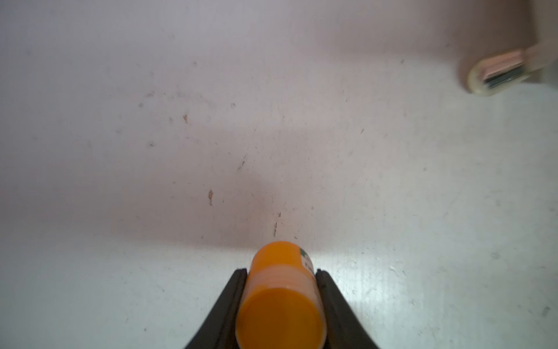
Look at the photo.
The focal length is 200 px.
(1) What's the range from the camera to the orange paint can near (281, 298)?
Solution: The orange paint can near (281, 298) sits about 0.060 m away.
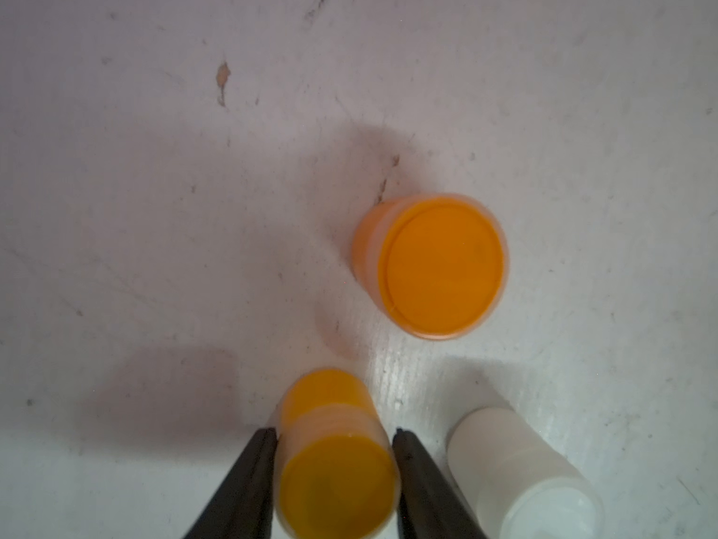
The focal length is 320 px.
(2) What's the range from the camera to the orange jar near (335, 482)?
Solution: The orange jar near (335, 482) sits about 0.079 m away.
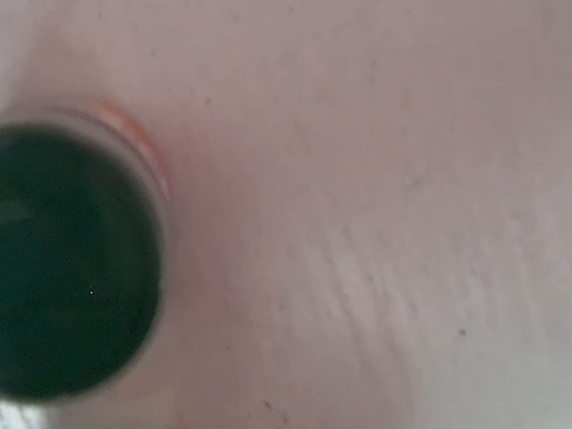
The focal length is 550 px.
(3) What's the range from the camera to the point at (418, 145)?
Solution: The point at (418, 145) sits about 0.099 m away.
